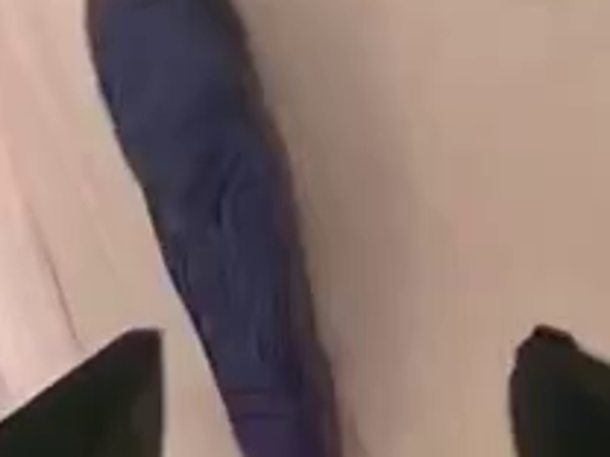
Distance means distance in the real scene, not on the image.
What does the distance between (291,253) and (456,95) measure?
0.179ft

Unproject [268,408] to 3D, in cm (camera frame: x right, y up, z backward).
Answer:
(-0.9, -4.1, -21.8)

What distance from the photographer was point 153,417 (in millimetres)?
91

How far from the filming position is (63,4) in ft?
0.798

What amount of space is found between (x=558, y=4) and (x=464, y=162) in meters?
0.042

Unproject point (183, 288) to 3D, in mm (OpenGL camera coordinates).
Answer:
(-28, -14, -215)

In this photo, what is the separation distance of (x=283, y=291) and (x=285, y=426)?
0.105 feet

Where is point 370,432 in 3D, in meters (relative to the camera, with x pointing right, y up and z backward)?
(0.016, -0.051, -0.241)

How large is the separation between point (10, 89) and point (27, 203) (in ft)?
0.102

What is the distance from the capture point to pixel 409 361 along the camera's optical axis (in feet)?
0.778

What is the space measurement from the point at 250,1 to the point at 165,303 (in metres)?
0.081

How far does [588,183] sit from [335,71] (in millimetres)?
65

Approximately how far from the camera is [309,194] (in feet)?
0.775

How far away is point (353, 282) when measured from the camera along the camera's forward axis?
237 mm

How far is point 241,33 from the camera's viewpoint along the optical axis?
0.699ft

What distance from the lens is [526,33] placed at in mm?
221

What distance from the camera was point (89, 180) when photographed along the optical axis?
0.815 ft

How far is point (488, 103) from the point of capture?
225mm
